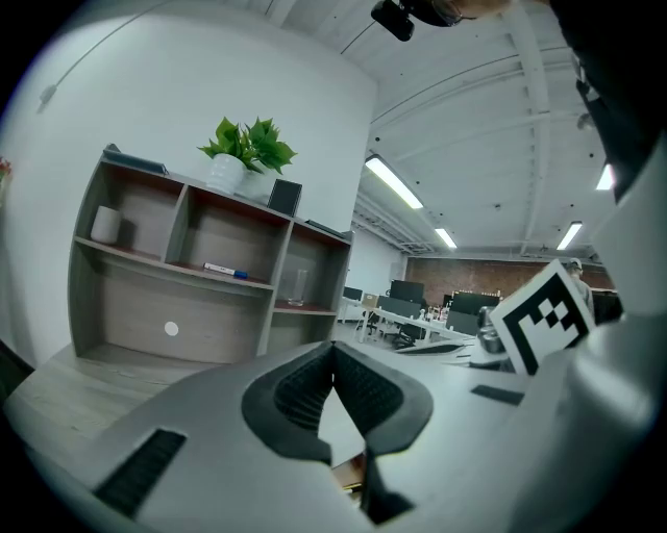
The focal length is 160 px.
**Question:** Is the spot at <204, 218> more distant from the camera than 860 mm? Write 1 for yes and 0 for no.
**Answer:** 0

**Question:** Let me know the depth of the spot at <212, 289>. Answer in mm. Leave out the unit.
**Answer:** 441

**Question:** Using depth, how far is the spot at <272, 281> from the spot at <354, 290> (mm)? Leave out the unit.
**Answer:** 2959

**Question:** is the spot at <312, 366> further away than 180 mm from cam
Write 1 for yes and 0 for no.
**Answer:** 0

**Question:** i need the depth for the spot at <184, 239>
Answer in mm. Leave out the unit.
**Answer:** 386

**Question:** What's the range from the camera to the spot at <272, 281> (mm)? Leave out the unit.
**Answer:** 464

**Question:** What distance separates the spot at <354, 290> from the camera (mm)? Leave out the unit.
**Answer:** 3299

